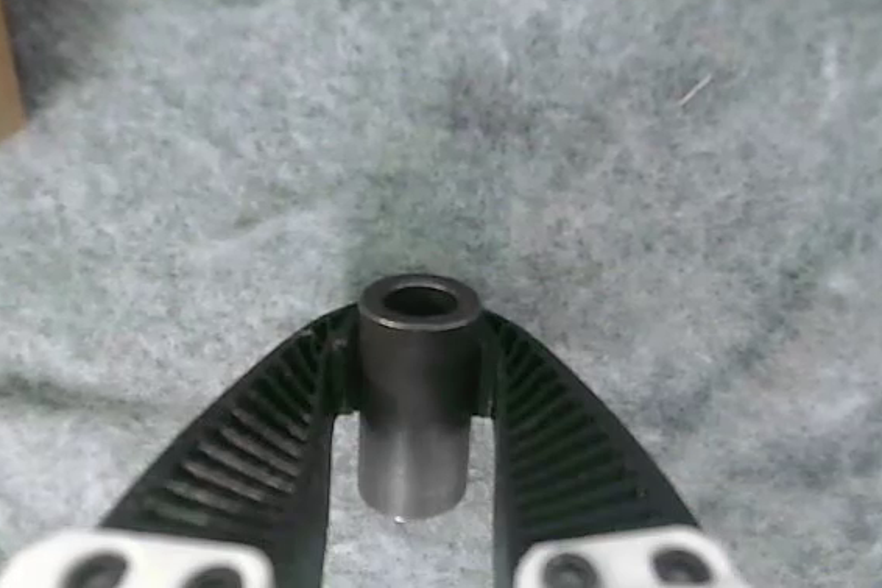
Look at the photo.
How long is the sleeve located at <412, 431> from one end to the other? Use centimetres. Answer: It measures roughly 3.9 centimetres.
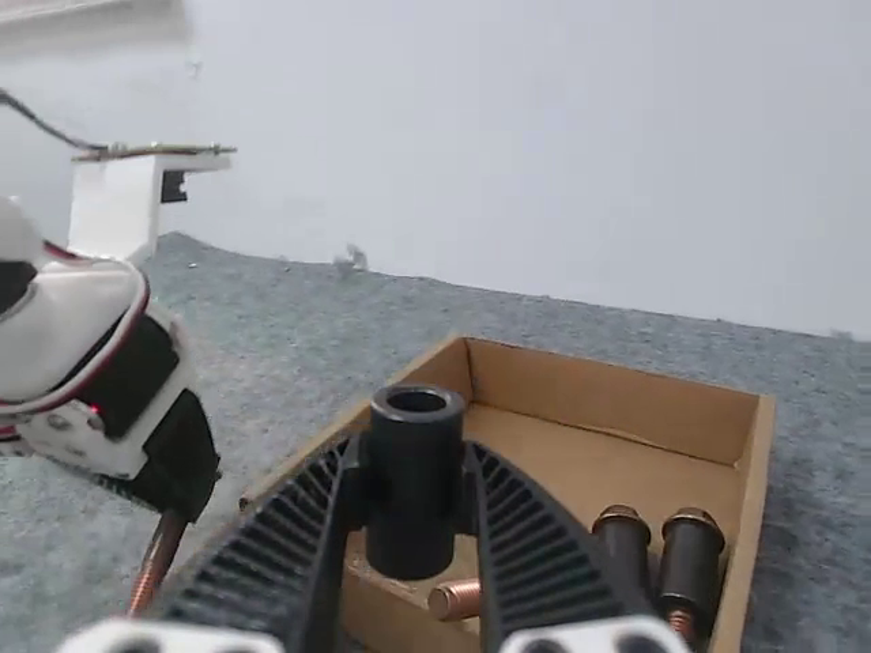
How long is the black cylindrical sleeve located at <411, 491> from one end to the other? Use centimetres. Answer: It measures roughly 3.5 centimetres.
